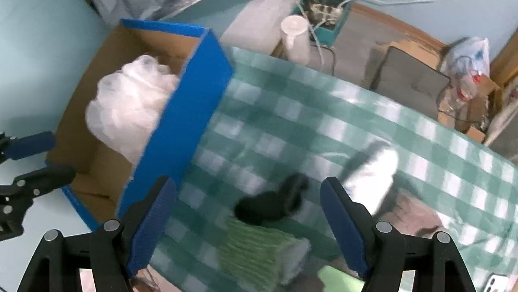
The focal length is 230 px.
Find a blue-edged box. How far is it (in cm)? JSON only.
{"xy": [197, 103], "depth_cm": 30.1}
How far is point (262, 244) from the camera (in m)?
0.22
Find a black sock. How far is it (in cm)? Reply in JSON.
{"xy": [272, 203], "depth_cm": 24.5}
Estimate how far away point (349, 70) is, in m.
1.06
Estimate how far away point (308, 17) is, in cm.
110.1
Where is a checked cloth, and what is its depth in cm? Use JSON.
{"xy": [294, 118], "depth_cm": 31.6}
